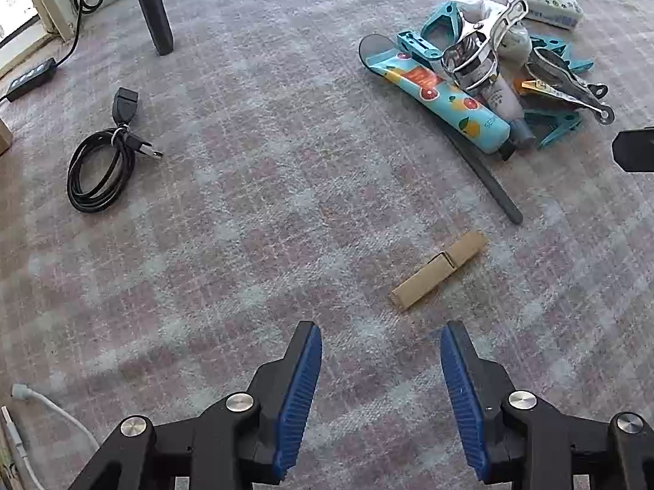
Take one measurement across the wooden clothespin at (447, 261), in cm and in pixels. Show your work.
Actual size ≈ 6.2 cm
Opposite edges: (393, 304), (483, 234)
Size in the image = √((483 − 393)² + (304 − 234)²) = 114 px
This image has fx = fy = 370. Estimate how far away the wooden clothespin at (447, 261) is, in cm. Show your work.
Depth = focal length × actual size ÷ size in the image = 370 × 6.2 ÷ 114 = 20.1 cm
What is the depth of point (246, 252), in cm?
19.0
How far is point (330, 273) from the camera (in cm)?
19.2
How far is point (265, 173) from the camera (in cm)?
20.7
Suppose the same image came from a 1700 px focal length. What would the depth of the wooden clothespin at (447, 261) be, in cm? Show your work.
Depth = focal length × actual size ÷ size in the image = 1700 × 6.2 ÷ 114 = 92.5 cm
